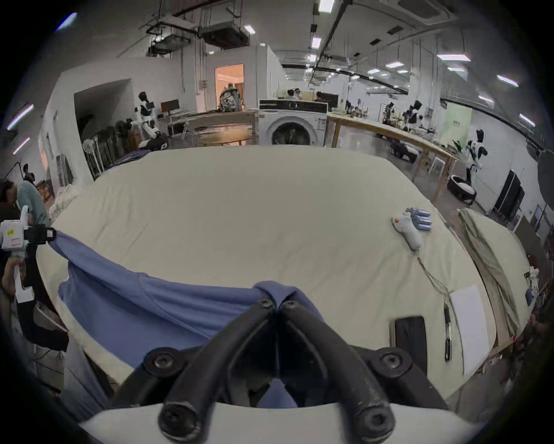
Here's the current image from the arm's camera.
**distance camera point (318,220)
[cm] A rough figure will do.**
41

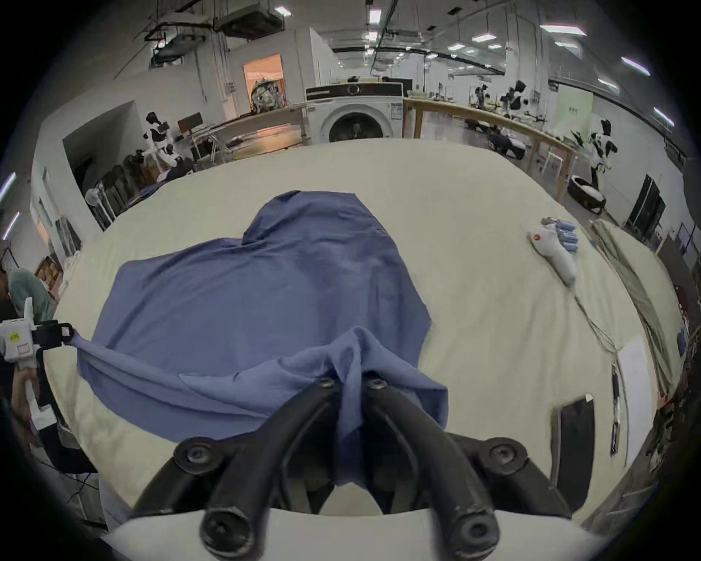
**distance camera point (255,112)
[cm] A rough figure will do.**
115

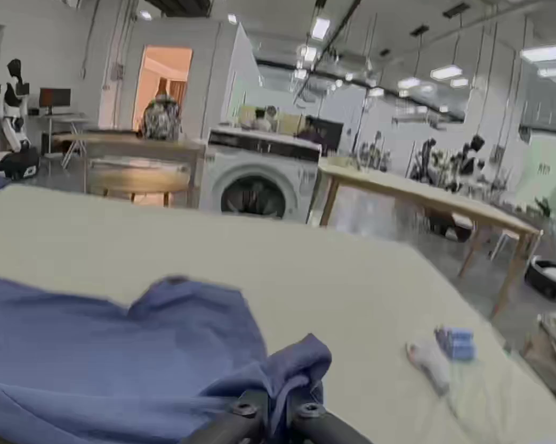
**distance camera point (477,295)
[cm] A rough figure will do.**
225

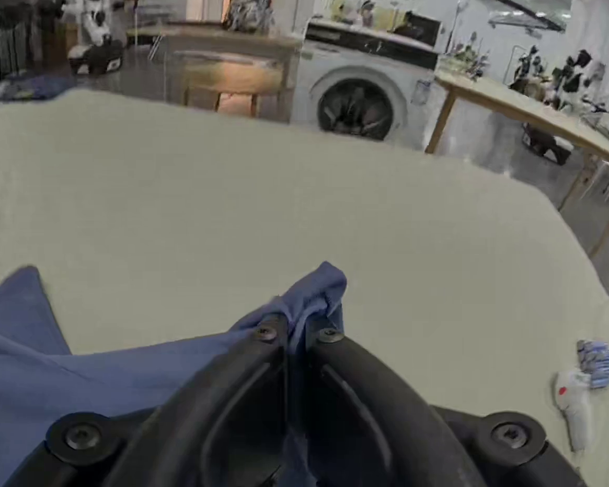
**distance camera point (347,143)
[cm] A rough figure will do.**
77

